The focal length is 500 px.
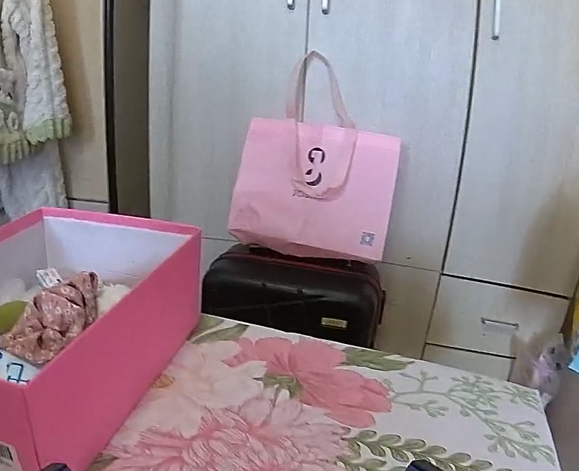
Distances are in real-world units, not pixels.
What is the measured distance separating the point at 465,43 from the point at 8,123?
1029 millimetres

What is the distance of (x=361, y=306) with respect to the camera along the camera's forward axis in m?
0.961

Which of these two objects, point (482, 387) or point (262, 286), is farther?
point (262, 286)

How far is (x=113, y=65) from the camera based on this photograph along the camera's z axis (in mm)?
888

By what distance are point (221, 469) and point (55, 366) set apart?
15.0 cm

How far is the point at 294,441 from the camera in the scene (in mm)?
382

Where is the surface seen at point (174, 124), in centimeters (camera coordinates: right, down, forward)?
(-25.3, -26.0, 113.0)

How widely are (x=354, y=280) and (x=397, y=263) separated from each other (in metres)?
0.201

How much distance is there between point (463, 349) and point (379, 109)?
0.608m

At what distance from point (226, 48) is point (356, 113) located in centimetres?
31.0

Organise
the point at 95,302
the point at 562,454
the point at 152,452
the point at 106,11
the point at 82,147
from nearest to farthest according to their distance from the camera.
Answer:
the point at 152,452 → the point at 95,302 → the point at 106,11 → the point at 562,454 → the point at 82,147

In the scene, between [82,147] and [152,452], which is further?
[82,147]

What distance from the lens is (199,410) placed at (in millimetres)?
403

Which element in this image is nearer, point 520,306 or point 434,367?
point 434,367

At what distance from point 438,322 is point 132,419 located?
0.941m

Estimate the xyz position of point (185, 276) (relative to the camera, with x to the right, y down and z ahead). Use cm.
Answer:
(-9.8, 3.7, 47.4)

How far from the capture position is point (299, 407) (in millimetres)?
424

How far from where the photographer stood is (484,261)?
1.117 m

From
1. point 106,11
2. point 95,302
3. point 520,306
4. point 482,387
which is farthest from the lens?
point 520,306

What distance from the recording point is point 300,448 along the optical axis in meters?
0.374

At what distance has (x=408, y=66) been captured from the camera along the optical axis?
101.6cm

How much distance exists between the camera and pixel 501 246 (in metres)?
1.101

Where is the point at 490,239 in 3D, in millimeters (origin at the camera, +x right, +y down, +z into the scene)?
(455, -7, 1101)
